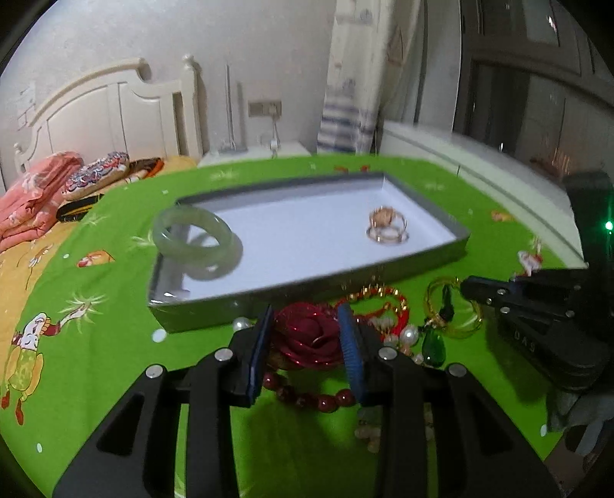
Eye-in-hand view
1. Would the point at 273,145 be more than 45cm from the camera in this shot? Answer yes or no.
yes
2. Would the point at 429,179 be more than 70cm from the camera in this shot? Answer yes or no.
no
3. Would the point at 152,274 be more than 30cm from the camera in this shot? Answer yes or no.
no
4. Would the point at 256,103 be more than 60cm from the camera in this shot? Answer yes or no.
yes
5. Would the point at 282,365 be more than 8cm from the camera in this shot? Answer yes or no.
yes
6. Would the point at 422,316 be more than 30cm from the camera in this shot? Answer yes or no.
no
